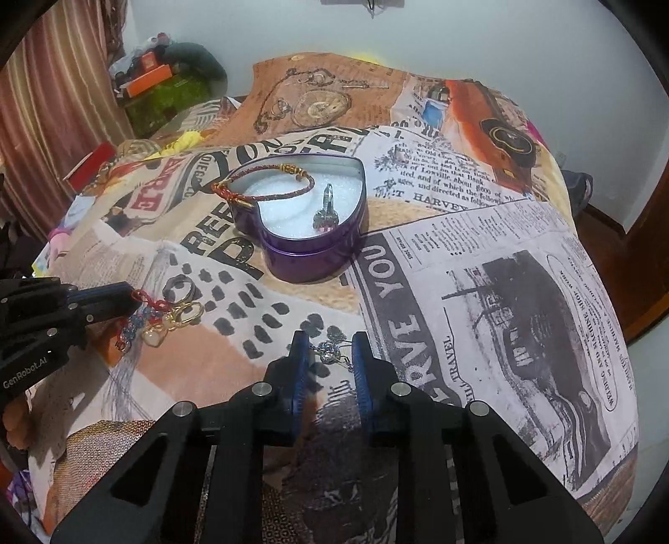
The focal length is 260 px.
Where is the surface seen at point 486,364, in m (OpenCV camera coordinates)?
(0.087, 0.047, 0.114)

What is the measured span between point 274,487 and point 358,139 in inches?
11.31

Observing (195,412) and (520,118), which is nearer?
(195,412)

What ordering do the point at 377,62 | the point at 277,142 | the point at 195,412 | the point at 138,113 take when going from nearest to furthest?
the point at 195,412 → the point at 277,142 → the point at 377,62 → the point at 138,113

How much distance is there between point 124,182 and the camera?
268 mm

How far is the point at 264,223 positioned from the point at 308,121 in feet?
1.406

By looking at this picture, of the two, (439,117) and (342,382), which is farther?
(439,117)

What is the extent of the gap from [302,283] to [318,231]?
0.034 metres

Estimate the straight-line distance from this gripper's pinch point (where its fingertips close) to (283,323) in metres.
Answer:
0.028

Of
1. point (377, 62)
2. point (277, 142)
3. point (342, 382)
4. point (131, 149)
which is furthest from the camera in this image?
point (377, 62)

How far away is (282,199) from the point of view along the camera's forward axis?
15.2 centimetres

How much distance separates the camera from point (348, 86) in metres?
0.466

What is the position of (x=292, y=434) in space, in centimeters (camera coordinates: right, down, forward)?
(-1.0, 4.5, 6.4)

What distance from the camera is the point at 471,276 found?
0.479 ft

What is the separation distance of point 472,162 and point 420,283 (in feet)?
0.621

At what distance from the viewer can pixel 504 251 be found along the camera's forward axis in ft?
0.518

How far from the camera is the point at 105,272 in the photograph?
0.169 meters

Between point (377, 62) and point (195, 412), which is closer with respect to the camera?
point (195, 412)

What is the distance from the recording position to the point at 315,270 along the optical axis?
0.493ft

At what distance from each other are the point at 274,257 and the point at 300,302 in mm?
29

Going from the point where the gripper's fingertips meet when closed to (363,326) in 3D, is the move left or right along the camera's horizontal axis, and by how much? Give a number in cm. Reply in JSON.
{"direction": "right", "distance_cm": 1.9}

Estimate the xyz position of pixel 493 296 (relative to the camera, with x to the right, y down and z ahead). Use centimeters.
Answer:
(10.5, 1.2, 13.7)

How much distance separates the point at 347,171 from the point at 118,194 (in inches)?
12.00

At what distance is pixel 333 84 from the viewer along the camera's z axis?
47.3cm

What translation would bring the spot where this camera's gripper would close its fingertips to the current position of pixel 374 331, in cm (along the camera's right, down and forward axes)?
(2.4, -0.8, 0.0)

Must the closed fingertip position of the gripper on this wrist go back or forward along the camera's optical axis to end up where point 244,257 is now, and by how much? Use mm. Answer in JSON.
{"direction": "forward", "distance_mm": 37}

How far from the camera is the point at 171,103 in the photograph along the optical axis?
3.488 feet
